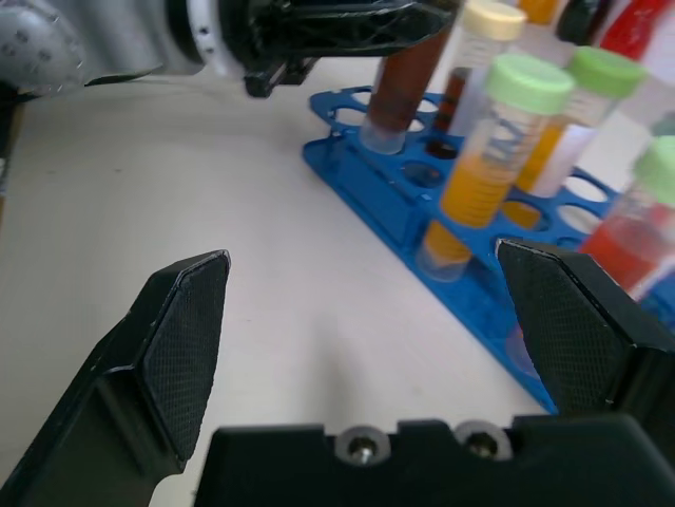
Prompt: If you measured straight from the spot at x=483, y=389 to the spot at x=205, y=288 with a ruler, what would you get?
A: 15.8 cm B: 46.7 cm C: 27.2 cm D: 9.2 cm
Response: A

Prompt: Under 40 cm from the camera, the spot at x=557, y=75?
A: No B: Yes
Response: B

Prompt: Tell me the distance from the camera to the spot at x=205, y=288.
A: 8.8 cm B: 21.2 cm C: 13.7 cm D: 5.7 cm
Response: A

